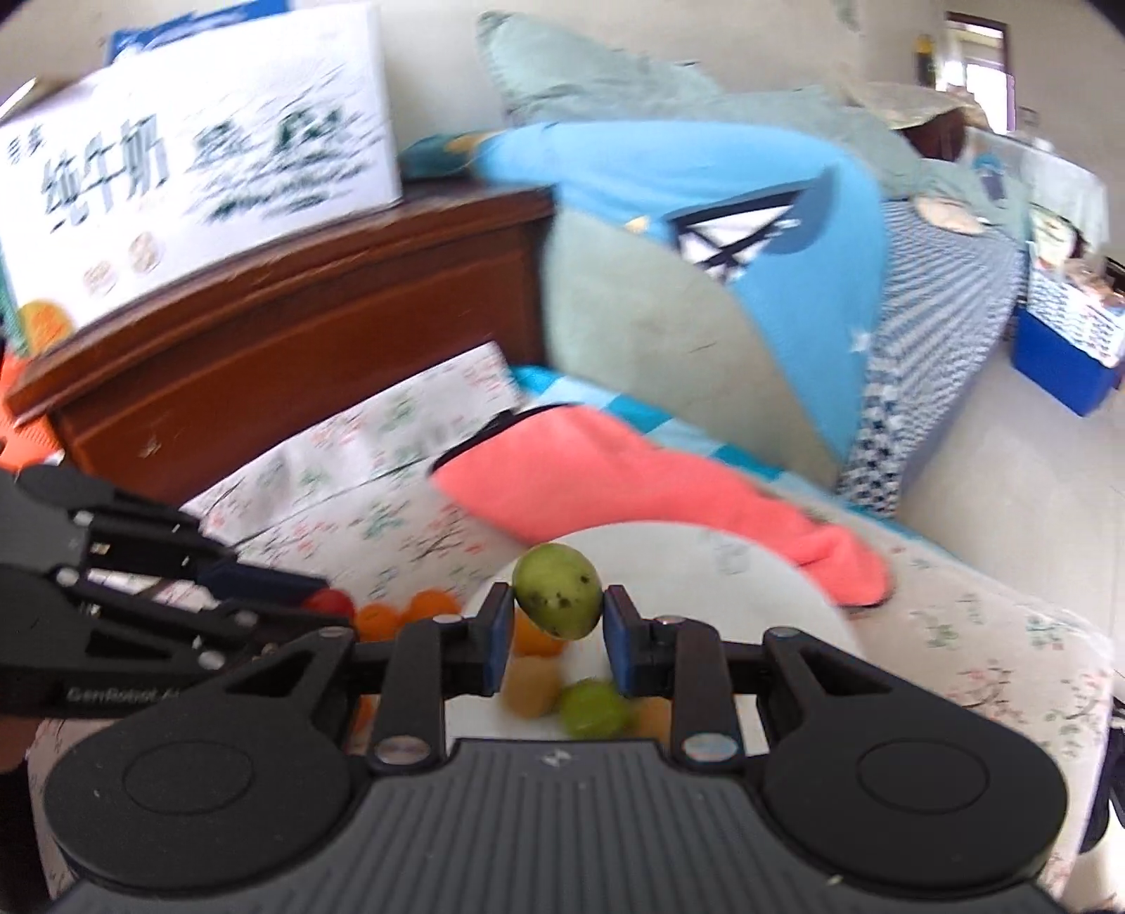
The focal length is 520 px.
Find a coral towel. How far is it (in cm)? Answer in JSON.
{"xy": [556, 471], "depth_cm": 33.5}
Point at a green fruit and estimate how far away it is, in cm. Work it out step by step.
Location: (556, 582)
Endpoints: (524, 554), (596, 626)
Apparent size = sqrt((596 - 524)^2 + (626 - 554)^2) = 102 px
True size ≈ 2.8 cm
Depth = focal length * true size / apparent size = 520 * 2.8 / 102 = 14.3 cm
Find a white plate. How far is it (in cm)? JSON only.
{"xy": [724, 582], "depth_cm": 27.1}
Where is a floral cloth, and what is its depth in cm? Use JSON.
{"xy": [342, 503], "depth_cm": 36.9}
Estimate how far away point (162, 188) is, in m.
0.269
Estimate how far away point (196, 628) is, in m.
0.120
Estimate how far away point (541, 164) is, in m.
0.434
